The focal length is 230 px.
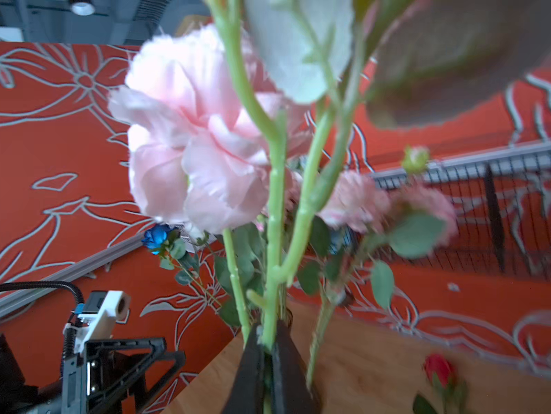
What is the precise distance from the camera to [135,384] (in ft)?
1.05

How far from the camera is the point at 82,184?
58.6 cm

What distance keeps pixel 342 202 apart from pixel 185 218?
177mm

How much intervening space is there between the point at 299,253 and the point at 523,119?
480mm

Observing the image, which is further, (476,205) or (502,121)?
(476,205)

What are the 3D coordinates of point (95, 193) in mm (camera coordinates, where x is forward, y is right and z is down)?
(605, -485, -36)

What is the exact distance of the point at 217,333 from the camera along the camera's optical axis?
2.698 feet

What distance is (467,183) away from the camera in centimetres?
42.8

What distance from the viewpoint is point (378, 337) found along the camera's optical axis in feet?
2.06

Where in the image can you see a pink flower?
(192, 143)

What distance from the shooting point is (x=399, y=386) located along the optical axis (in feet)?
1.66

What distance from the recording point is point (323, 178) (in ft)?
0.23

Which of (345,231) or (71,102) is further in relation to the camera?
(71,102)

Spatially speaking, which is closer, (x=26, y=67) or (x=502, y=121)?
(x=502, y=121)

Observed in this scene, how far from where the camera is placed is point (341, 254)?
0.25 metres

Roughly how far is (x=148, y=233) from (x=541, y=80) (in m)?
0.68

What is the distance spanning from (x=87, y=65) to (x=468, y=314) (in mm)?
1100

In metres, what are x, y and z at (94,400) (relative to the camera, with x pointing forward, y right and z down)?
(0.224, -0.176, 0.175)
